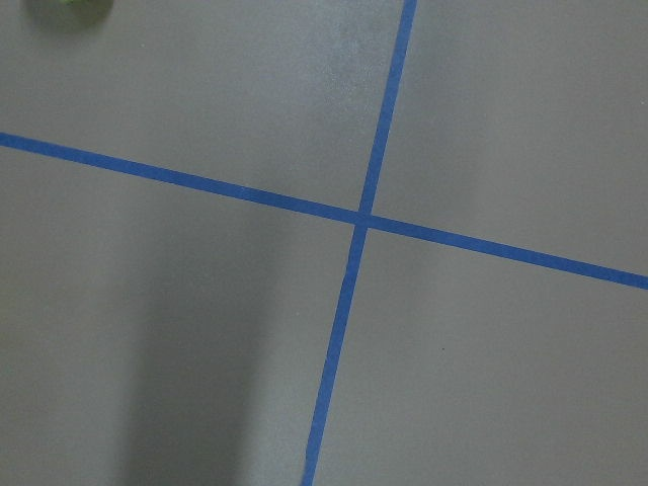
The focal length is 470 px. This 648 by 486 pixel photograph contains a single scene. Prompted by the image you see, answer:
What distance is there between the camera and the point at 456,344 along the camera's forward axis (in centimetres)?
36.1

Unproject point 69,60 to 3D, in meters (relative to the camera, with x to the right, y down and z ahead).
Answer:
(-0.199, -0.141, 0.363)

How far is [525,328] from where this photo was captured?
36.4cm

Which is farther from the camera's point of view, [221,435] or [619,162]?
[619,162]

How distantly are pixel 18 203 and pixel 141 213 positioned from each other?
0.09 m

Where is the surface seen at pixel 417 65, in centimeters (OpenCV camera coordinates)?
(7.5, -14.1, 37.5)

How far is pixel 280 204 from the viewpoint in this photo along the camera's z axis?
14.27 inches

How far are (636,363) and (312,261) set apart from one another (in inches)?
10.54

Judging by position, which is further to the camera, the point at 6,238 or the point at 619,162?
the point at 619,162

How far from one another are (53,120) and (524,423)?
0.43m

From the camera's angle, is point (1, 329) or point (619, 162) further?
point (619, 162)

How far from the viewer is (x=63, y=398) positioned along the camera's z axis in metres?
0.34

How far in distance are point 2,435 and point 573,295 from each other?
44.5 centimetres

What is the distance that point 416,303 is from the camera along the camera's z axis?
36.2 centimetres

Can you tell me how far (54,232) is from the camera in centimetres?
35.3

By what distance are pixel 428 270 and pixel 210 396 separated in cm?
19.2

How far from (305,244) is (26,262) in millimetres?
210

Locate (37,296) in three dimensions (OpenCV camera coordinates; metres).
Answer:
(-0.215, 0.041, 0.349)

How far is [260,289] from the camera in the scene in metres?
0.36

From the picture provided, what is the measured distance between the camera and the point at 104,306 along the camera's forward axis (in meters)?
0.35

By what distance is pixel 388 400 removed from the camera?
356 millimetres
